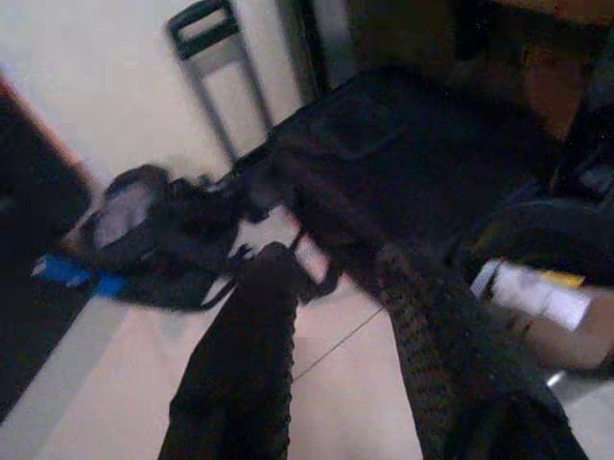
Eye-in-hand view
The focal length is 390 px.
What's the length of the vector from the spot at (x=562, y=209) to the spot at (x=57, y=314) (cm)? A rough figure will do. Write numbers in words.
ninety-six centimetres

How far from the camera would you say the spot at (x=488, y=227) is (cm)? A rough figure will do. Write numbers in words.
fifty-four centimetres

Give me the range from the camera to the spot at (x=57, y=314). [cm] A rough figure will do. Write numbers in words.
eighty-three centimetres

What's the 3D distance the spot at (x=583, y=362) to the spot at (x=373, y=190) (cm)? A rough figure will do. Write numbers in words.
thirty-five centimetres

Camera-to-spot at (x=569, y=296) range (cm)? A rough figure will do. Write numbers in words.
fifty centimetres

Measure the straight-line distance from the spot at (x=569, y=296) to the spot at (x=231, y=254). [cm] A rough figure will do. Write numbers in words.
sixty-three centimetres

